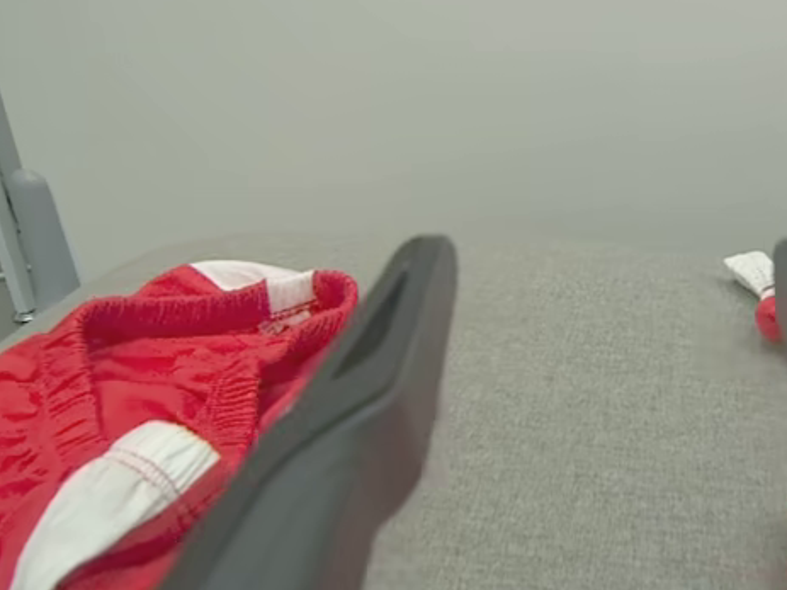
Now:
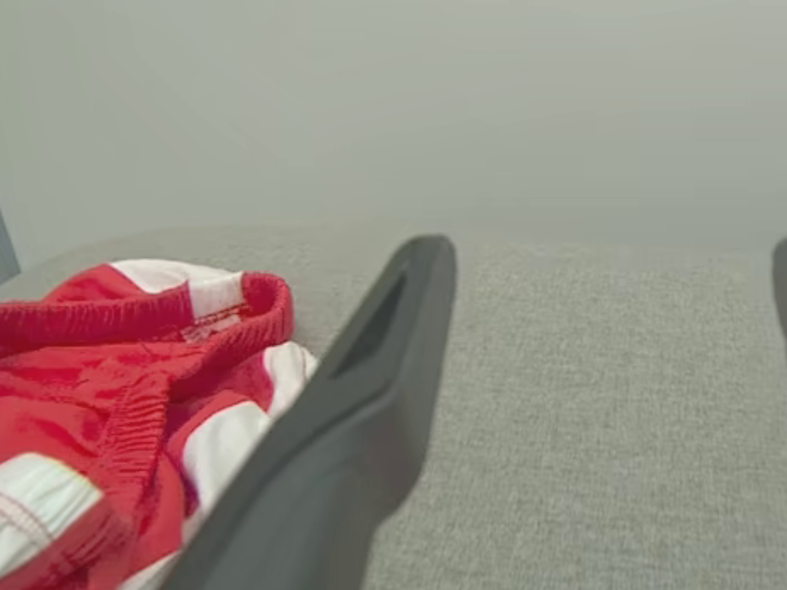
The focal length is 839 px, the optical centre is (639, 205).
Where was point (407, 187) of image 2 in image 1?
[447, 196]
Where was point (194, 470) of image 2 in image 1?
hidden
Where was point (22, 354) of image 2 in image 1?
[121, 344]
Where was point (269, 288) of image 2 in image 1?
[338, 285]
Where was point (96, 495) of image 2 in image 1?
[215, 457]
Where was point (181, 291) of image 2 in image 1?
[259, 288]
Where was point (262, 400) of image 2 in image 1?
hidden
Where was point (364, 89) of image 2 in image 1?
[407, 102]
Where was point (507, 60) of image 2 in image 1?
[543, 72]
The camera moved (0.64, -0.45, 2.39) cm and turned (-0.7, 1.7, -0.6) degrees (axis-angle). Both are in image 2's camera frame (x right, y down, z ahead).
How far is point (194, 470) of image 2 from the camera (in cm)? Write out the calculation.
In image 1: hidden, so can't triangulate
Depth by eye ≈ 22.5 cm
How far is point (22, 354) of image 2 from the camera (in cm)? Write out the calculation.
In image 1: (121, 344)
Lens distortion: too large to triangulate
Depth by eye ≈ 27.5 cm
